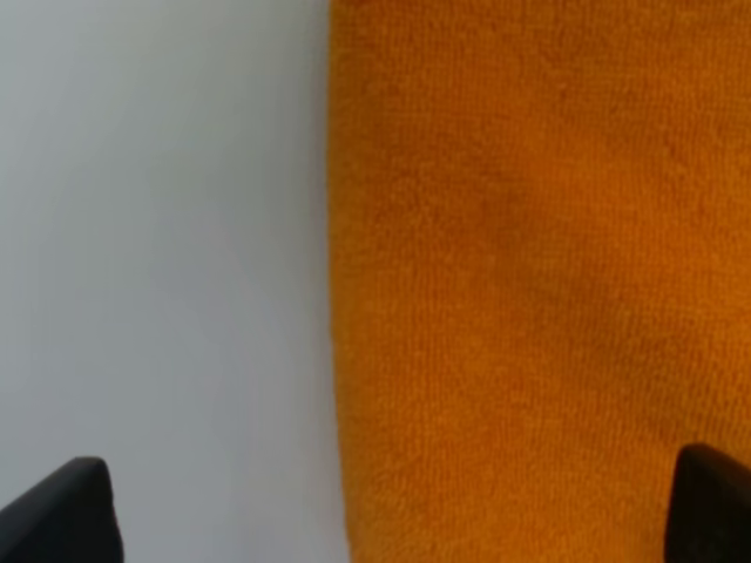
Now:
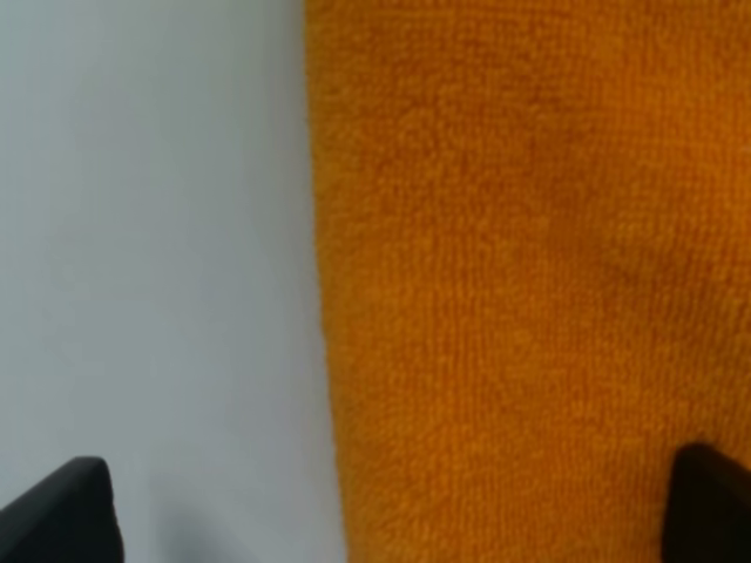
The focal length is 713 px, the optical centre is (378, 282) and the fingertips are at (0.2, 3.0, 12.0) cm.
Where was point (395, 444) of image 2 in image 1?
[382, 417]
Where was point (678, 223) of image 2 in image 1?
[584, 258]
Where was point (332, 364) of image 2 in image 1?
[337, 359]
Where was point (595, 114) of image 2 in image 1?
[525, 183]
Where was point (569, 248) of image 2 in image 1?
[510, 277]
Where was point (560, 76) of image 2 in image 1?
[501, 157]
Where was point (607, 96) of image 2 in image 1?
[533, 171]
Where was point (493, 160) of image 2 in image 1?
[456, 213]
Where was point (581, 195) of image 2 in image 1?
[517, 239]
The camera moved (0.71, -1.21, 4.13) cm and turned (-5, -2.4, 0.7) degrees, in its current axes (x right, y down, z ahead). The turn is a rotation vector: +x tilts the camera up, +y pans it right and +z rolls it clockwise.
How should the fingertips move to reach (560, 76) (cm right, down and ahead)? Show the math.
Match in image 1: (501, 157)
Lens distortion: too large to triangulate
Depth by eye ≈ 10.5 cm
Right of the camera = (x − centre x) × depth / focal length = (560 − 378) × 10.5 / 713 = 2.7 cm
Down from the camera = (y − centre y) × depth / focal length = (76 − 282) × 10.5 / 713 = -3.0 cm
From the fingertips = (right, down, depth) − fingertips = (2.7, -3.0, 10.5) − (0.2, 3.0, 12.0) = (2.5, -6.0, -1.5) cm
Between the fingers? no
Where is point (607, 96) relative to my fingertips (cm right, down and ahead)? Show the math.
Match in image 1: (533, 171)
Lens distortion: too large to triangulate
Depth by eye ≈ 10.6 cm
Right of the camera = (x − centre x) × depth / focal length = (607 − 378) × 10.6 / 713 = 3.4 cm
Down from the camera = (y − centre y) × depth / focal length = (96 − 282) × 10.6 / 713 = -2.8 cm
From the fingertips = (right, down, depth) − fingertips = (3.4, -2.8, 10.6) − (0.2, 3.0, 12.0) = (3.2, -5.8, -1.4) cm
Between the fingers? no
